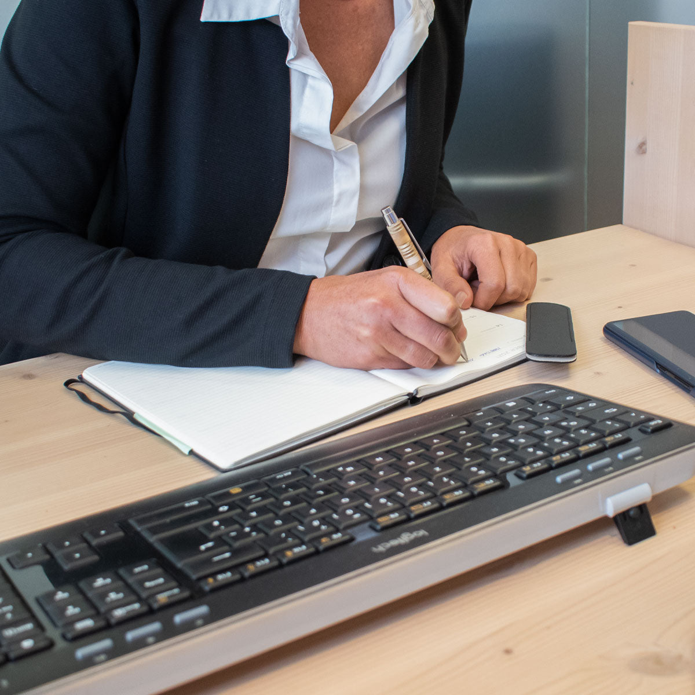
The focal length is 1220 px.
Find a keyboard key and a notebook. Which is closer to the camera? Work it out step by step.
Keyboard key: pixel (222, 560), depth ~ 57.4 cm
Notebook: pixel (288, 395), depth ~ 74.9 cm
Compare the depths: 57.4 < 74.9
Closer to the camera: keyboard key
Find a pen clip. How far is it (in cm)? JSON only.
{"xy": [416, 245], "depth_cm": 91.9}
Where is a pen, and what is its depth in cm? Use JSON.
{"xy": [410, 250], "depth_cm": 87.4}
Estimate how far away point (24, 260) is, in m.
0.811
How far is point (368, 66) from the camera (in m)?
1.006
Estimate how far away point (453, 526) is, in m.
0.594
